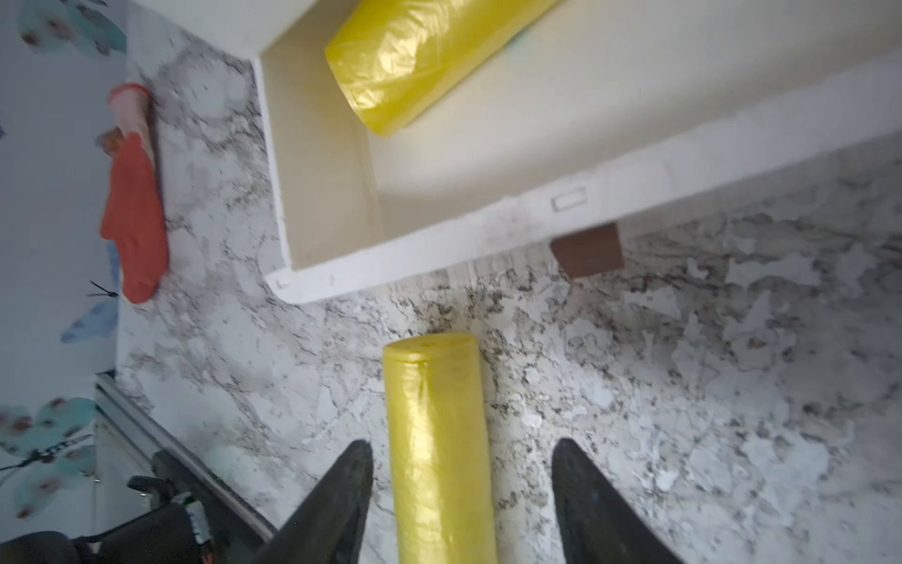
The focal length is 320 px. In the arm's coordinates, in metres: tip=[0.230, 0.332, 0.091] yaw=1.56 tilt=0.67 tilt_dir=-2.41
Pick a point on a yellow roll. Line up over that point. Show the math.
Yellow roll: at (430, 367)
Where the gripper would land: (528, 386)
Error right in the picture ≈ -0.032 m
Error up in the picture ≈ 0.015 m
Picture right, in the arm's axes = (cos(yaw), sin(yaw)) = (cos(1.56), sin(1.56)) = (0.011, 1.000)
Picture up, in the arm's axes = (-sin(yaw), cos(yaw)) = (-1.000, 0.011)
Move = error right × picture right + error up × picture up = -0.032 × (0.011, 1.000) + 0.015 × (-1.000, 0.011) = (-0.015, -0.032) m
Goal = tip + move = (0.230, 0.332) + (-0.015, -0.032) = (0.215, 0.300) m
Length of the move = √((-0.015)² + (-0.032)²) = 0.035 m
Lined up before the move (within 0.02 m)? 0.035 ≥ 0.02, so no
